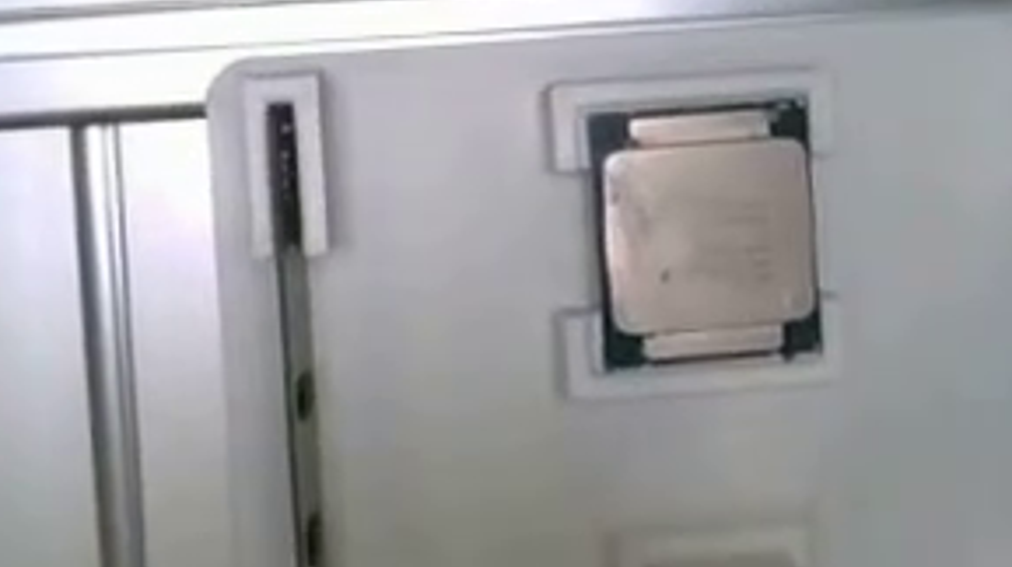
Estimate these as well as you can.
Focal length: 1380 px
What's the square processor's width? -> 4.3 cm.
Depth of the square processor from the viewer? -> 27.9 cm.
